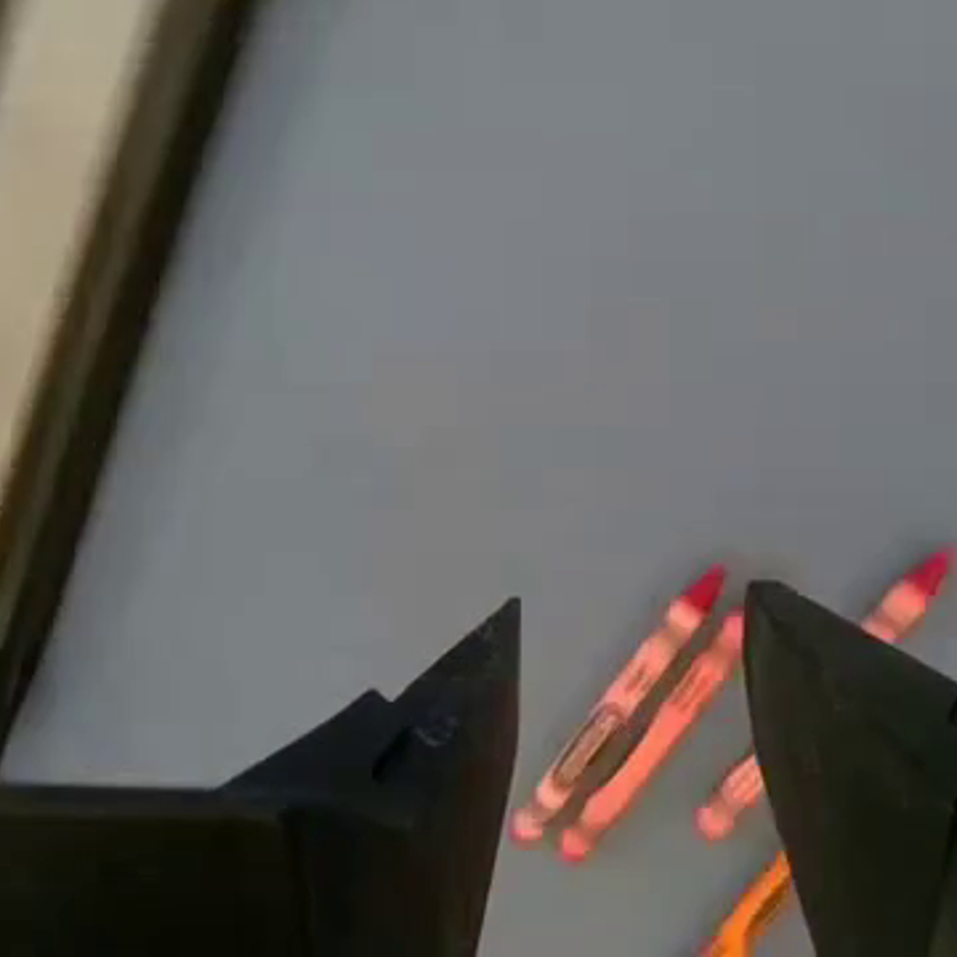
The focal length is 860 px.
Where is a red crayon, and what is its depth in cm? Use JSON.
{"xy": [687, 610], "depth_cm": 21.8}
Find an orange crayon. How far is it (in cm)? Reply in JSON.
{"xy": [716, 663], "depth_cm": 21.4}
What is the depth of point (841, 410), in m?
0.205
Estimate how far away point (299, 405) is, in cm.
25.5
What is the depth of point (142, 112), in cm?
24.8
